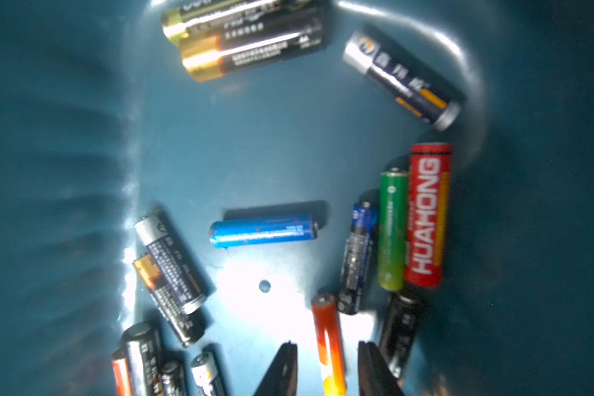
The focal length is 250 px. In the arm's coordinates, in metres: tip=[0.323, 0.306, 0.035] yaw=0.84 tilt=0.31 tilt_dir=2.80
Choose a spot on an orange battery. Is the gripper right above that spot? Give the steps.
Orange battery: pixel (324, 324)
Where the gripper would land: (330, 341)
Gap right in the picture: about -0.003 m
Gap up in the picture: about 0.007 m
Picture right, in the arm's axes = (cos(yaw), sin(yaw)) = (cos(0.84), sin(0.84)) = (0.667, 0.745)
Picture up, in the arm's axes = (-sin(yaw), cos(yaw)) = (-0.745, 0.667)
Move = gap right * picture right + gap up * picture up = -0.003 * (0.667, 0.745) + 0.007 * (-0.745, 0.667) = (-0.007, 0.002) m
Target = tip + move = (0.323, 0.306) + (-0.007, 0.002) = (0.316, 0.308) m
Length of the move = sqrt((-0.007)^2 + 0.002^2) = 0.007 m
Lined up (within 0.02 m)? 0.007 < 0.02, so yes
